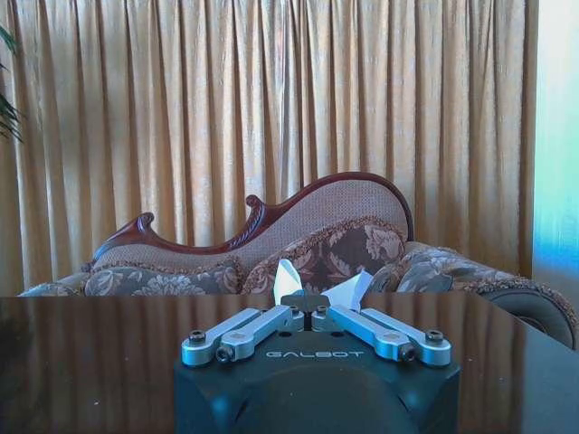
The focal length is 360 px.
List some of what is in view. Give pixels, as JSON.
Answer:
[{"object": "paper", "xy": [288, 279]}]

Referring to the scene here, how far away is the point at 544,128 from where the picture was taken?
1837 millimetres

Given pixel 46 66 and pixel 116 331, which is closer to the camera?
pixel 116 331

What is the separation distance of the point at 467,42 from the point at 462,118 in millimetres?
485

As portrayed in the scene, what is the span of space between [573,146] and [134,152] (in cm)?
247.1

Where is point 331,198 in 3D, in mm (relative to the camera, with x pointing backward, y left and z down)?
(-1773, -231, -104)

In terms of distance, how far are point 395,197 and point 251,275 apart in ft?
2.715

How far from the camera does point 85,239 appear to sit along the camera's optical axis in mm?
2417

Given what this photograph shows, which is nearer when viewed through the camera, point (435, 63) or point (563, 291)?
point (563, 291)

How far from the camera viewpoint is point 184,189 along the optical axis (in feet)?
7.698

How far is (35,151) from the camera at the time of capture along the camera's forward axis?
235.0 centimetres

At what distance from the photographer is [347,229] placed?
5.098 ft

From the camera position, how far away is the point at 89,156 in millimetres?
2352

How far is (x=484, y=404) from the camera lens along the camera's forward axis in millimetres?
313

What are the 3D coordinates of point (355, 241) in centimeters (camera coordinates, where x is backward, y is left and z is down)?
(-153.6, -30.2, 9.8)

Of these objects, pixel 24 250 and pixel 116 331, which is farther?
pixel 24 250

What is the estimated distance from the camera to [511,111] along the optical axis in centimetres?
229.1

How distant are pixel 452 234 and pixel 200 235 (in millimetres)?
1689
